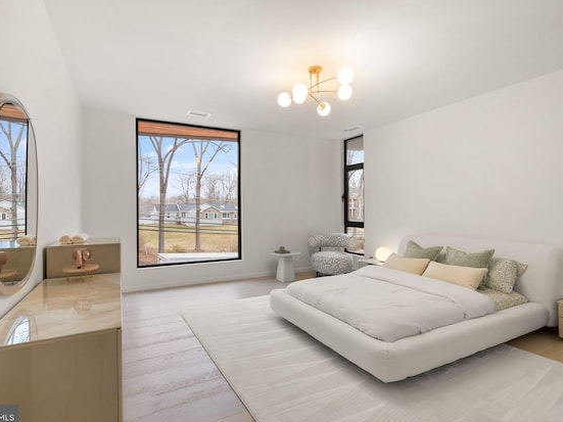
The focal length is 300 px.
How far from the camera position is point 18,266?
1.63m

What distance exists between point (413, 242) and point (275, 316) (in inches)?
83.9

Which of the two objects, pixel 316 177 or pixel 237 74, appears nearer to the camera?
pixel 237 74

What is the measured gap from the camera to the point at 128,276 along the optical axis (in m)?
4.65

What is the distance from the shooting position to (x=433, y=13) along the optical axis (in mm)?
2240

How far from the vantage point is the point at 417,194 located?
4.70m

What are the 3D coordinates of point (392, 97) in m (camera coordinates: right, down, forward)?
(1.44, -1.47, 3.92)

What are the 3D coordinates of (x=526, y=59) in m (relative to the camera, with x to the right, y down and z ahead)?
(2.37, -1.46, 2.96)

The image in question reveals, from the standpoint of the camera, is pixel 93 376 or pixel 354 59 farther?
pixel 354 59

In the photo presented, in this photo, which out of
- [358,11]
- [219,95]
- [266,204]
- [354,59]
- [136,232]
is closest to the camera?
[358,11]

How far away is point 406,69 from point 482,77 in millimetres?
938

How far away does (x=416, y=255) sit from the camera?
394cm

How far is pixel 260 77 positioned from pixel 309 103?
1102mm

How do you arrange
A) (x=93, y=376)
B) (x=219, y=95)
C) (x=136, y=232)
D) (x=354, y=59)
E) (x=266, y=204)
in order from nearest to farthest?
(x=93, y=376)
(x=354, y=59)
(x=219, y=95)
(x=136, y=232)
(x=266, y=204)

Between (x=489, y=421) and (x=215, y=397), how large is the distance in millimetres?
1703

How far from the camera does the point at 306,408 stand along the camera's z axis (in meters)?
1.93

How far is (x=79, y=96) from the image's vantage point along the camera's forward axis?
383 centimetres

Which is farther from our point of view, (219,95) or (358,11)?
(219,95)

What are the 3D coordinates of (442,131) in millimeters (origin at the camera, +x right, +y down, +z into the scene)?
(2288, -1132, 4322)

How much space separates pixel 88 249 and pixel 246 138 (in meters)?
3.67

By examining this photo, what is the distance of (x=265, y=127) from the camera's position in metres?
5.43

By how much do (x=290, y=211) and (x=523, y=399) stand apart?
14.5ft

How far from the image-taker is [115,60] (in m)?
2.89
